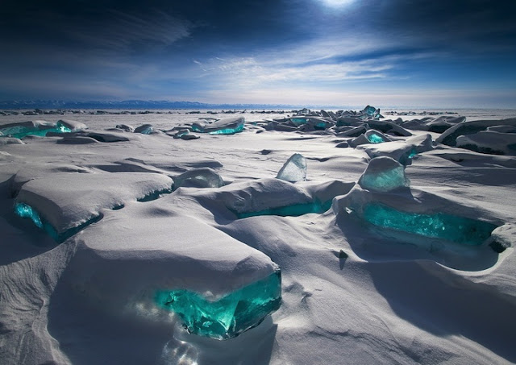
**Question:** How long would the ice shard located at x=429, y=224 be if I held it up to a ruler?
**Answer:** Around 0.9m

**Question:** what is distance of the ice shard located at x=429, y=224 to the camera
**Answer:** Around 2.3m

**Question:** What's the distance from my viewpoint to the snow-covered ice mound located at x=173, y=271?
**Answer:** Around 1.5m

